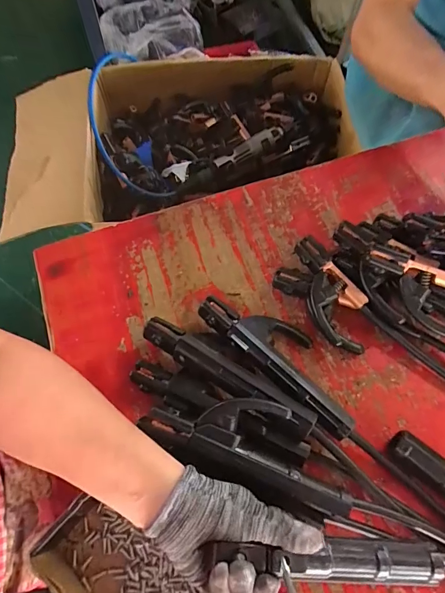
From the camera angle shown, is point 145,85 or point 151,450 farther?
point 145,85

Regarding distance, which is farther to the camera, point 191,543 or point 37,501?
point 37,501

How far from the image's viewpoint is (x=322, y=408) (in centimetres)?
38.2

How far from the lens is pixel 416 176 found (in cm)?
52.0

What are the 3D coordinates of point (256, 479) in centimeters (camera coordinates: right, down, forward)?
(3.1, 16.6, 34.8)

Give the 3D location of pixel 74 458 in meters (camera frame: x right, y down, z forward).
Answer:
(-0.115, 0.125, 0.297)

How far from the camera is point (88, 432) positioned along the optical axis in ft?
0.996

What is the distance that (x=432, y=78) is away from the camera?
0.466 metres

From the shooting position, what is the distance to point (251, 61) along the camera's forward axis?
0.725 m

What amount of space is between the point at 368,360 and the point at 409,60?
37.0 cm

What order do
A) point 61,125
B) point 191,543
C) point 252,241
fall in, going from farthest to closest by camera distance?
1. point 61,125
2. point 252,241
3. point 191,543

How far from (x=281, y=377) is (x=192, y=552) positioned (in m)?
0.171

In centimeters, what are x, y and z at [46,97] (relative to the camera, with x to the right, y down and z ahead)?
(-32.8, -37.1, 71.3)

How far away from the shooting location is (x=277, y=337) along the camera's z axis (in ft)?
1.427

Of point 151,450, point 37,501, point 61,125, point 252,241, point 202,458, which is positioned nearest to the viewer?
point 151,450

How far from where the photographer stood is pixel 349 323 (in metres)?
0.451

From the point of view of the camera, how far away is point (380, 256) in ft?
1.356

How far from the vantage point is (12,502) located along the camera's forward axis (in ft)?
1.199

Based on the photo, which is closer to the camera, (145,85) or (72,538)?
(72,538)

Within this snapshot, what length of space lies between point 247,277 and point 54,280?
0.246 m

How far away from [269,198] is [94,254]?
9.50 inches

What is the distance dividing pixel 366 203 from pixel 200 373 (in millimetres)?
313

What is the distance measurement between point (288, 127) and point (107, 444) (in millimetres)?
643
